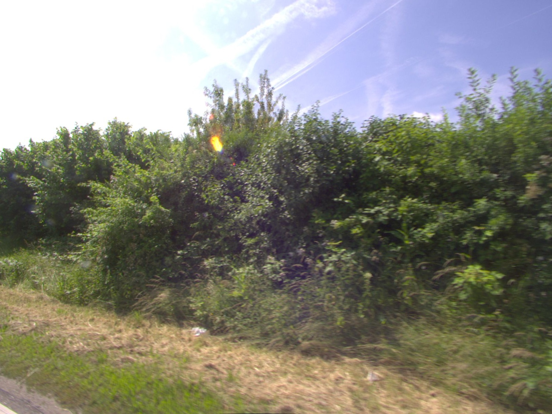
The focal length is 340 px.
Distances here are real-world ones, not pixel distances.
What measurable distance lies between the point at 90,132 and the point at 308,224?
938 centimetres

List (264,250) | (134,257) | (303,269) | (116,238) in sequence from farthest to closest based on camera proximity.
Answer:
(116,238), (134,257), (264,250), (303,269)

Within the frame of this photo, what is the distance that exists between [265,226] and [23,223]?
14.0 metres

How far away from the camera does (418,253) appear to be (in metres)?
5.36

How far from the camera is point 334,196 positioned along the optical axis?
21.6 feet

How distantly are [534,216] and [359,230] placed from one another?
2.54 meters

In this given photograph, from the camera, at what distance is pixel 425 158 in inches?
247

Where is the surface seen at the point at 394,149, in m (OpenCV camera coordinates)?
(2.35, -1.10, 6.97)

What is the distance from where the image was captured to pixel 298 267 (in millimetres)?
5803

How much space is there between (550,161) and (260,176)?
4.56m

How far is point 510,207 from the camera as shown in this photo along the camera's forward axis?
5.33 m

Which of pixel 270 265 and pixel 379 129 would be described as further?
pixel 379 129

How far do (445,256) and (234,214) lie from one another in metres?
4.28

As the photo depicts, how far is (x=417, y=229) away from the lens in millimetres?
5898

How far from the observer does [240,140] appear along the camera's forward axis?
8.98m

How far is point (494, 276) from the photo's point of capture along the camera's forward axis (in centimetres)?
450

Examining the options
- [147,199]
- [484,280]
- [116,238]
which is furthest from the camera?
[147,199]

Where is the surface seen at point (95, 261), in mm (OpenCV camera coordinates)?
(-4599, 1336, 8355)

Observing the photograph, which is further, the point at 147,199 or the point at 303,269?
the point at 147,199

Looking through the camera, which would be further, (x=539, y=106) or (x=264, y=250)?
(x=264, y=250)

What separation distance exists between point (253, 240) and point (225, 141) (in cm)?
389

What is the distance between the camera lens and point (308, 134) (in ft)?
22.5

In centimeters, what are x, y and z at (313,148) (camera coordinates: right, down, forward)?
(71, -109, 666)
